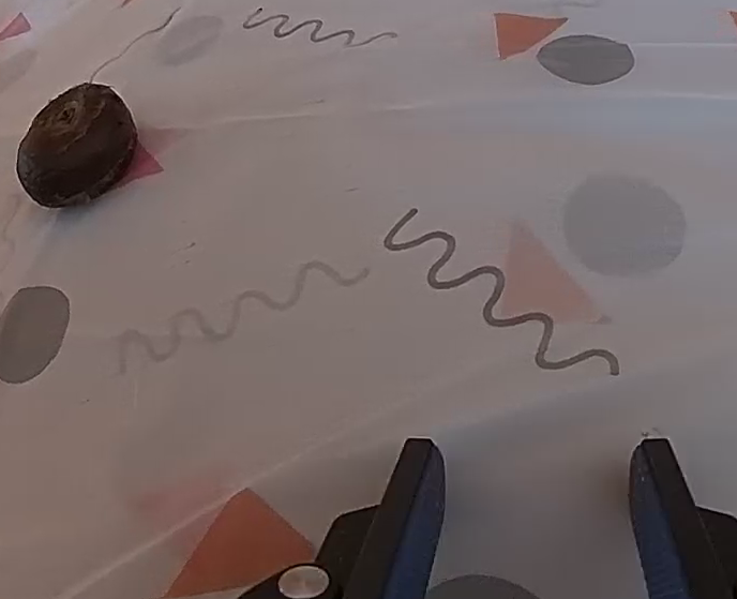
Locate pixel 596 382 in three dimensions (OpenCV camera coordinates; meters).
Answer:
(0.047, 0.018, 0.132)

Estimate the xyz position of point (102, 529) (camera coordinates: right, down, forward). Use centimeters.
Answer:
(-6.4, 5.2, 13.8)

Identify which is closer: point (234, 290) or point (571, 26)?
point (234, 290)

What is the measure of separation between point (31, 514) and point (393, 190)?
5.03 inches

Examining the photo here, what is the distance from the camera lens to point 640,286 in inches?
5.59

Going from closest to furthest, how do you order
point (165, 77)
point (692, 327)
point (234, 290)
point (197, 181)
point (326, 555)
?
point (326, 555) → point (692, 327) → point (234, 290) → point (197, 181) → point (165, 77)

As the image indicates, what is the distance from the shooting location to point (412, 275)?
0.159m

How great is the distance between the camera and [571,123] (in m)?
0.175

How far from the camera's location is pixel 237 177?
7.54 inches

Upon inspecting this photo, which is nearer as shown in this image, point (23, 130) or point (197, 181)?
point (197, 181)

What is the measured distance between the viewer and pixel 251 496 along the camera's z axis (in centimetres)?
13.5

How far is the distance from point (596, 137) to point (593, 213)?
2.8 cm

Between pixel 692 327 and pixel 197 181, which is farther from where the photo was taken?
pixel 197 181

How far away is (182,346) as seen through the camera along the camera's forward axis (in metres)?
0.162

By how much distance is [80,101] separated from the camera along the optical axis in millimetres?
199

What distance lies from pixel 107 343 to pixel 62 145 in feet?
0.225

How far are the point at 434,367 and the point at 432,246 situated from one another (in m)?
0.033

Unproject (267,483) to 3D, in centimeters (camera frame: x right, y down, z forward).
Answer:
(-2.3, 3.9, 13.6)

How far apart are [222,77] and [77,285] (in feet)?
0.295

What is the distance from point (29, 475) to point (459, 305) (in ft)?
0.388

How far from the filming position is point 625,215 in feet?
0.505

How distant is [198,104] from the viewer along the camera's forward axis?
0.216 m

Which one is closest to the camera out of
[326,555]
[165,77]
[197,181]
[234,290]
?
[326,555]
